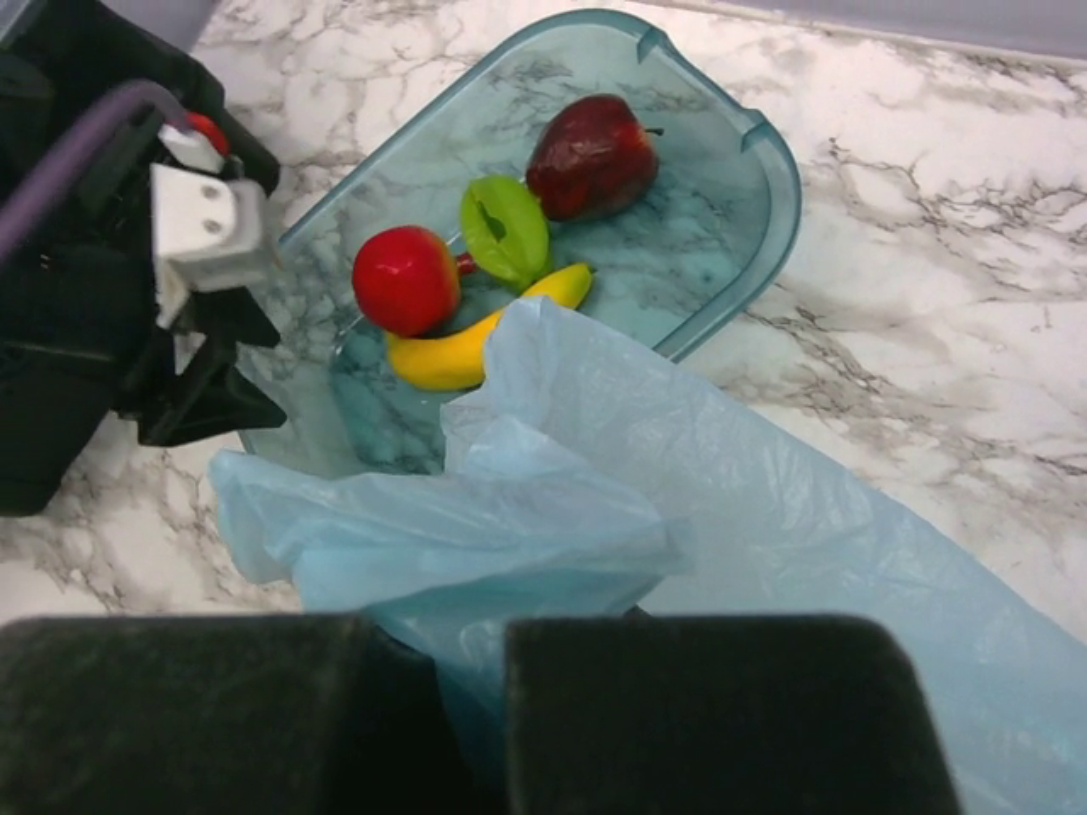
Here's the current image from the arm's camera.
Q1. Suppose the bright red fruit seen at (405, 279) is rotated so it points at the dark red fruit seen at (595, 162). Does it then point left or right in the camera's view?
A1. right

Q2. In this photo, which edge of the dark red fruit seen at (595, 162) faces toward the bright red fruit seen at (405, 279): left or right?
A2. left

